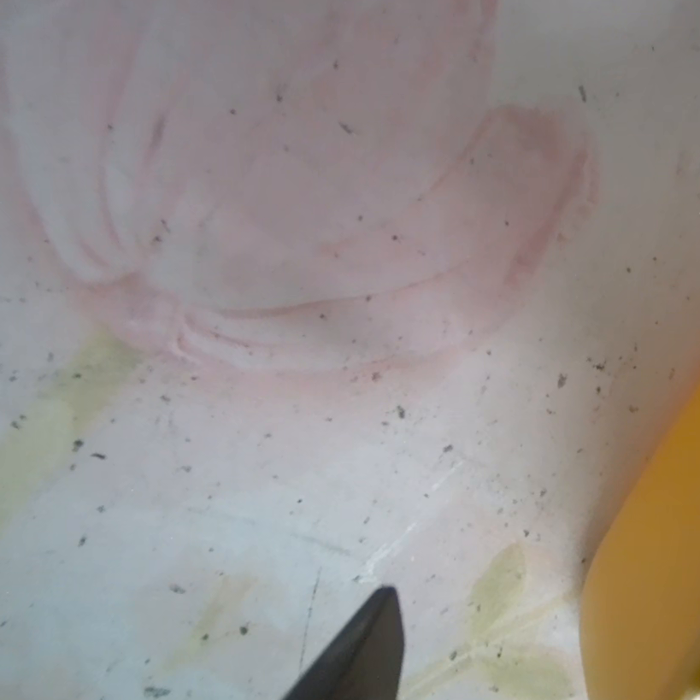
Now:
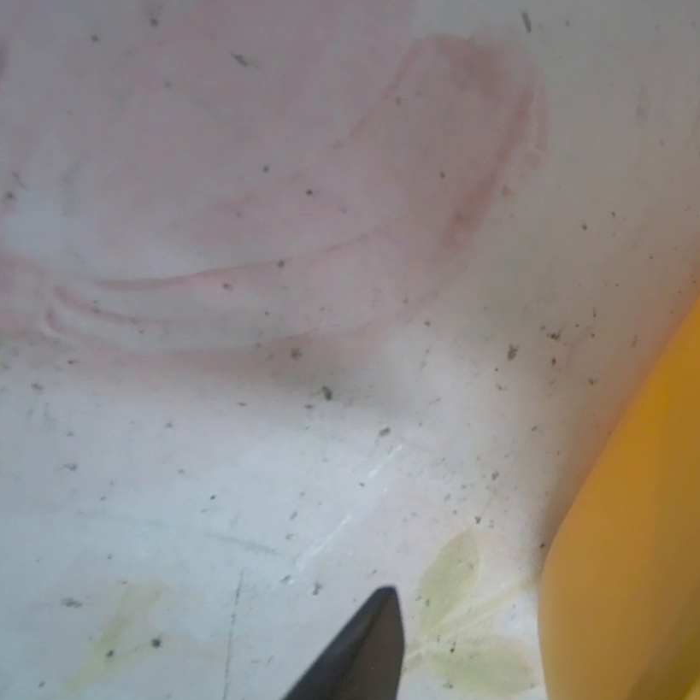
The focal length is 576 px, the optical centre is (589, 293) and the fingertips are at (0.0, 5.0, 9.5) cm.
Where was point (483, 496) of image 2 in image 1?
[532, 511]
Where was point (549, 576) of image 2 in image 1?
[589, 589]
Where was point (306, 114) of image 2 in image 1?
[395, 172]
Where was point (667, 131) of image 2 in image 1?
out of view
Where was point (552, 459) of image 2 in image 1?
[595, 480]
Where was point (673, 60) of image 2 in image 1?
out of view
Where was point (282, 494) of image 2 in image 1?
[358, 501]
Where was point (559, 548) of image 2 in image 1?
[599, 563]
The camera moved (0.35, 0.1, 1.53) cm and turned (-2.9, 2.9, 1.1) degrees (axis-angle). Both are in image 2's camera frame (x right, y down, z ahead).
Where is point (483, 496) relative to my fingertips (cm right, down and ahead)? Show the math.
Same point in image 1: (532, 511)
Lens distortion: small
Corrected for the turn = (532, 511) rotated by (2.9, -2.9, -1.1) degrees = (508, 481)
Parallax in x = 508 - 483 = 25 px
Pixels from centre = 508 - 589 = -81 px
Depth = (focal length * move right - pixels from centre * move ahead) / parallax = (576 * 0.35 - (-81) * 1.53) / 25 = (201.6 - (-123.93)) / 25 = 325.53 / 25 = 13.0 cm
Right of the camera ~ -2.4 cm
Down from the camera ~ 4.3 cm
Offset = (right, down, depth) - fingertips = (-2.4, 4.3, 13.0) - (0.0, 5.0, 9.5) = (-2.4, -0.7, 3.5) cm
Between the fingers? no
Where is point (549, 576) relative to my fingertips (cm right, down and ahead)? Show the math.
Same point in image 1: (589, 589)
Lens distortion: small, but non-square pixels can throw off triangulation
Depth ~ 13.6 cm
Right of the camera ~ -1.0 cm
Down from the camera ~ 6.3 cm
Offset = (right, down, depth) - fingertips = (-1.0, 6.3, 13.6) - (0.0, 5.0, 9.5) = (-1.0, 1.3, 4.1) cm
Between the fingers? no
